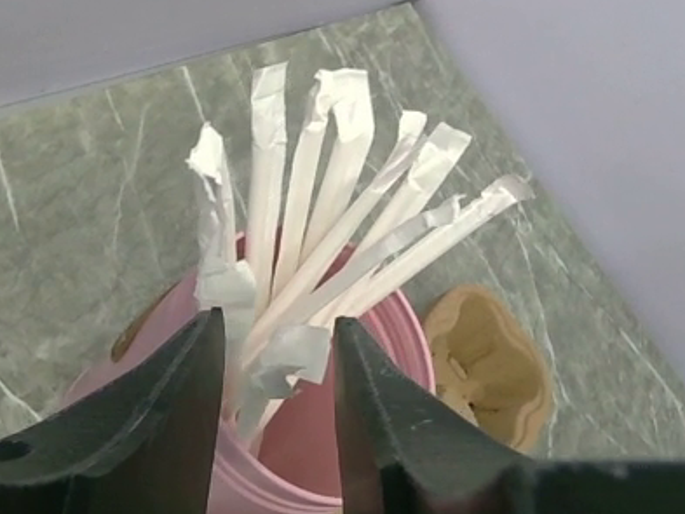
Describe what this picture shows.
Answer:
A gripper with two dark fingers reaches toward a pink container holding several paper-wrapped straws, with a small tan bowl-like item beside it on a gray-green marbled surface.
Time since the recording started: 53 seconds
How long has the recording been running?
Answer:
It has been running for 53 seconds.
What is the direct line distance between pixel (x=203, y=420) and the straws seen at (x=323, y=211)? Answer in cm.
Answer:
12.5 centimetres
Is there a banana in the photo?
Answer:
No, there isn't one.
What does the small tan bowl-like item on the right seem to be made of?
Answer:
It looks like it is made of molded paper pulp or cardboard.
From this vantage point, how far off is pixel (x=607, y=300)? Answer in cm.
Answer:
69.6 centimetres from the camera.
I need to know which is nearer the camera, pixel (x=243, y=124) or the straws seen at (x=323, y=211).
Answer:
The straws seen at (x=323, y=211) are the nearer one.
